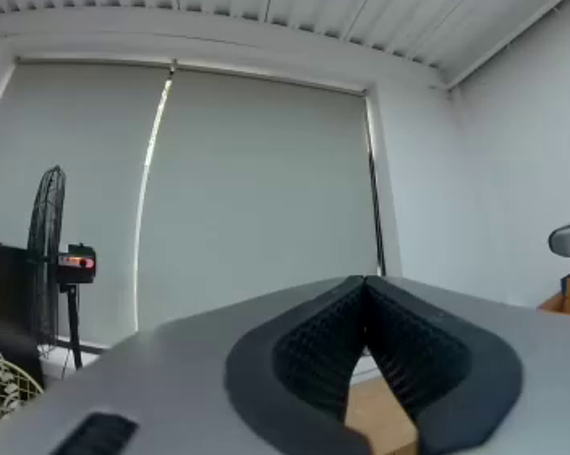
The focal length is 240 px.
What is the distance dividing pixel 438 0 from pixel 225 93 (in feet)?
5.637

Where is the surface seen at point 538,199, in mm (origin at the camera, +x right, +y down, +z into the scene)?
(1883, -87, 1225)

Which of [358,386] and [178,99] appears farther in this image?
[178,99]

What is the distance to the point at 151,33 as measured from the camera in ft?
4.671

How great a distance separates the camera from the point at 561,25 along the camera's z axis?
2.111 feet

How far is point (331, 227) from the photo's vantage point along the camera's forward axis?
1759 millimetres

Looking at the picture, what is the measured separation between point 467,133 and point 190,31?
257.9 cm

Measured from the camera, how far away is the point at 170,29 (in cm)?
141.1

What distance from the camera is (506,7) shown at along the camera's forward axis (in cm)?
81.0

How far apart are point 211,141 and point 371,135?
1249 millimetres

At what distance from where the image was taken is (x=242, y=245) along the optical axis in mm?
1652

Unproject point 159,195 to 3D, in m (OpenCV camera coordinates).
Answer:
(-0.802, -0.174, 1.569)

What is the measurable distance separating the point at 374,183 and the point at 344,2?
1.432m

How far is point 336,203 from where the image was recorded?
177.1 centimetres

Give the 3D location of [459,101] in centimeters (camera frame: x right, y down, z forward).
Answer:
(170.7, -122.0, 178.9)

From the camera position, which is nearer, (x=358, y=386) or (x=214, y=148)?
(x=358, y=386)

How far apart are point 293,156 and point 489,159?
1746 mm

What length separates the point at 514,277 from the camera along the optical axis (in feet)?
4.915

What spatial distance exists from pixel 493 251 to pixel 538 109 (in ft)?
4.290

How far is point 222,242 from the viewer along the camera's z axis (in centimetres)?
163.2

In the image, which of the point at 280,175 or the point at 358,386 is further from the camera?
the point at 280,175
